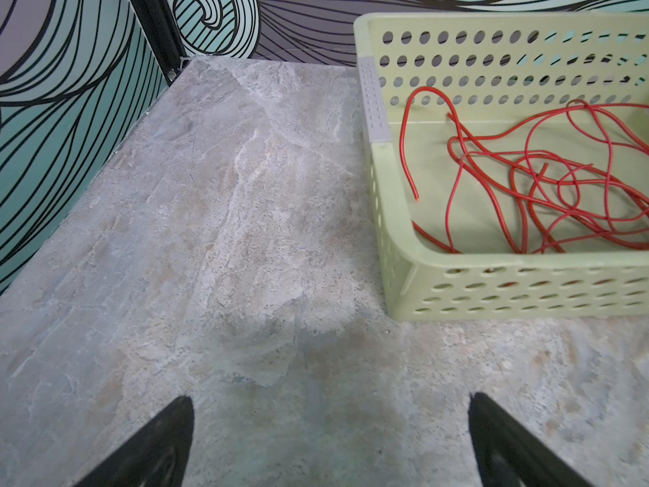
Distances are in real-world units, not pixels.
- Kindly provide the distance between the spot at pixel (254,182) and the spot at pixel (212,316).
- 11.2 cm
- depth from camera for the spot at pixel (254,182)
- 23.7 cm
- Need depth of the spot at pixel (226,111) from the camera.
- 29.5 cm
- Depth estimate for the spot at pixel (269,136), please.
- 27.1 cm
- From the camera's point of view, is the spot at pixel (366,401) more than 34 cm away?
- no
- How far from the camera would you say the spot at pixel (212,316) is?
- 17.4 cm
- I'm trying to figure out if the spot at pixel (49,178) or the spot at pixel (552,289) is closer to the camera. Which?
- the spot at pixel (552,289)
